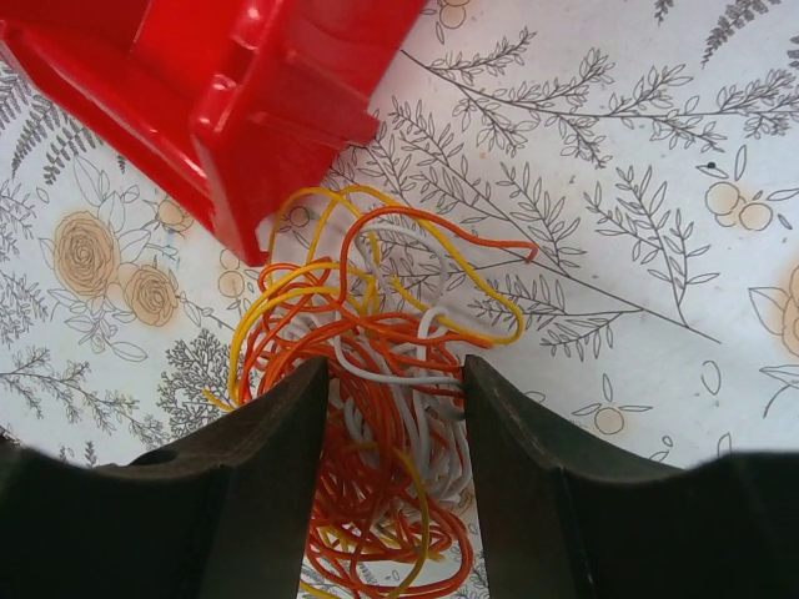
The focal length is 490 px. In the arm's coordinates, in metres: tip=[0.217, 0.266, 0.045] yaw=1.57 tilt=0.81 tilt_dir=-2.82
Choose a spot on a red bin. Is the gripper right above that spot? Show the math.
Red bin: pixel (234, 100)
Going straight down, the gripper lands at: (395, 368)
Gap right in the image ≈ -0.020 m
Gap up in the image ≈ 0.067 m
Image right, in the arm's axes = (cos(yaw), sin(yaw)) = (cos(1.57), sin(1.57)) = (0.001, 1.000)
Image up, in the arm's axes = (-sin(yaw), cos(yaw)) = (-1.000, 0.001)
Move = gap right × image right + gap up × image up = -0.020 × (0.001, 1.000) + 0.067 × (-1.000, 0.001) = (-0.067, -0.020) m
Goal = tip + move = (0.217, 0.266) + (-0.067, -0.020) = (0.150, 0.246) m
Distance to move = √((-0.067)² + (-0.020)²) = 0.070 m
Lined up (within 0.02 m)? 0.070 ≥ 0.02, so no
